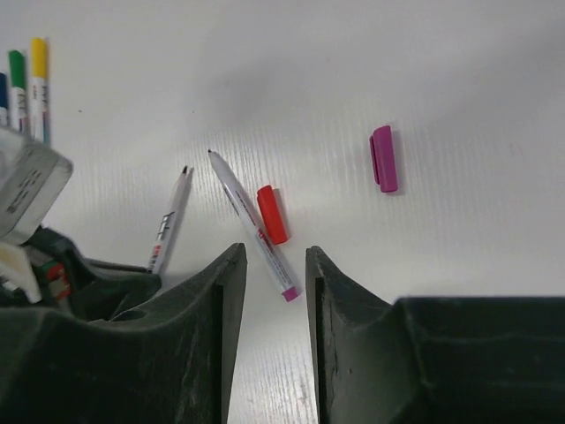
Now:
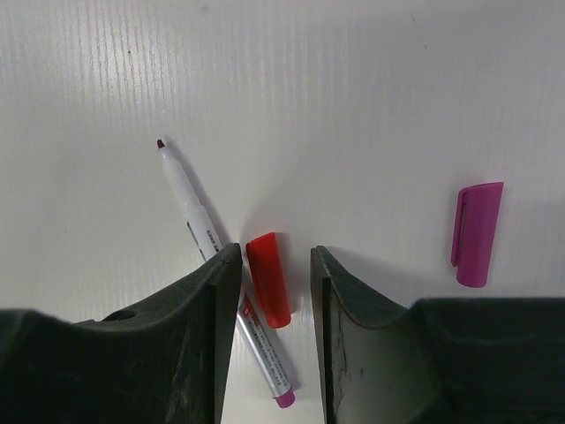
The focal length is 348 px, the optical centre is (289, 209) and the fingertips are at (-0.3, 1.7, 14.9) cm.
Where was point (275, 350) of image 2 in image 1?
[280, 259]
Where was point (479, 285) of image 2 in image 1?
[394, 190]
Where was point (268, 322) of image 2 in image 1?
[273, 241]
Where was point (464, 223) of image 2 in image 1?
[375, 155]
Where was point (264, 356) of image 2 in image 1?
[272, 263]
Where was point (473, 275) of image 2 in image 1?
[387, 183]
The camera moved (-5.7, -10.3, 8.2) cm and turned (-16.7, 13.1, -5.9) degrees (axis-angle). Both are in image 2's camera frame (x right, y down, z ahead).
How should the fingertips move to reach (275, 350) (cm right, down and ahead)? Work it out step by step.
Same point in image 1: (280, 259)
Lens distortion: small
Corrected for the turn = (280, 259) rotated by (16.7, -13.1, 5.9) degrees = (198, 151)
Shift in y = 151 − 350 = -199 px
Pixels from centre = 151 − 209 = -58 px
Depth = (focal length × move down − pixels from centre × move ahead) / shift = (348 × (-10.3) − (-58) × 8.2) / (-199) = (-3584.4 − (-475.6)) / (-199) = -3108.8 / (-199) = 15.6 cm
Right of the camera = (x − centre x) × depth / focal length = (275 − 289) × 15.6 / 348 = -0.6 cm
Down from the camera = (y − centre y) × depth / focal length = (350 − 209) × 15.6 / 348 = 6.3 cm
From the fingertips = (right, down, depth) − fingertips = (-0.6, 6.3, 15.6) − (-0.3, 1.7, 14.9) = (-0.3, 4.6, 0.7) cm
Between the fingers? no
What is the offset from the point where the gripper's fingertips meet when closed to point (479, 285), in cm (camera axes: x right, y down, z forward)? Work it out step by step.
Same point in image 1: (394, 190)
Lens distortion: small
Corrected for the turn = (394, 190) rotated by (16.7, -13.1, 5.9) degrees = (321, 94)
Shift in y = 94 − 285 = -191 px
Pixels from centre = 94 − 209 = -115 px
Depth = (focal length × move down − pixels from centre × move ahead) / shift = (348 × (-10.3) − (-115) × 8.2) / (-191) = (-3584.4 − (-943)) / (-191) = -2641.4 / (-191) = 13.8 cm
Right of the camera = (x − centre x) × depth / focal length = (479 − 289) × 13.8 / 348 = 7.5 cm
Down from the camera = (y − centre y) × depth / focal length = (285 − 209) × 13.8 / 348 = 3.0 cm
From the fingertips = (right, down, depth) − fingertips = (7.5, 3.0, 13.8) − (-0.3, 1.7, 14.9) = (7.8, 1.3, -1.1) cm
Between the fingers? no
